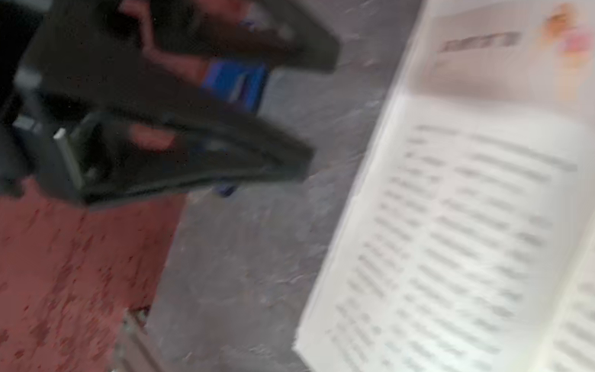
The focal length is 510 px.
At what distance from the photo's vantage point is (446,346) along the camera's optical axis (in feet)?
0.818

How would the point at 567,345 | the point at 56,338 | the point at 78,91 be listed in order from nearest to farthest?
1. the point at 78,91
2. the point at 567,345
3. the point at 56,338

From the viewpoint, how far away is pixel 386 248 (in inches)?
12.40

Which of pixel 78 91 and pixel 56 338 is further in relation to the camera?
pixel 56 338

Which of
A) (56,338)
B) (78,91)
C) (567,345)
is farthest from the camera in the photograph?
(56,338)

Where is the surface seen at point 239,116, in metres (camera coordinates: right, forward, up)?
(-0.016, 0.171, 0.019)

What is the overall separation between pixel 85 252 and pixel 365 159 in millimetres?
391

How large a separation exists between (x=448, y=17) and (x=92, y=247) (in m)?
0.471

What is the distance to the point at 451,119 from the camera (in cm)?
29.6

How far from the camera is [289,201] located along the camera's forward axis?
44.5cm

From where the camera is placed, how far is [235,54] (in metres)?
0.224

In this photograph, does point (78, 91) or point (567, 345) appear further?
point (567, 345)

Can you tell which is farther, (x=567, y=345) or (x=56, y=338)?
(x=56, y=338)

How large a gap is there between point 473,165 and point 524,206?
39 mm

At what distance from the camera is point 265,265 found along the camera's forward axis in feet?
1.469

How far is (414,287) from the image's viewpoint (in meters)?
0.278

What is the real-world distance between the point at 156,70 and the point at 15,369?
1.881 feet

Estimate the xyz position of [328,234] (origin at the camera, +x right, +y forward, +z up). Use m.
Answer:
(0.026, 0.390, -0.035)

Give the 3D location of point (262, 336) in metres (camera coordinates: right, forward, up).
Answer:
(-0.026, 0.421, -0.116)

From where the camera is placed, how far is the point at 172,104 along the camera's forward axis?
0.527 ft

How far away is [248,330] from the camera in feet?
1.446

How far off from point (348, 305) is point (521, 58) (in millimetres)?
174

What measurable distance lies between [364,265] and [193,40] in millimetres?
168
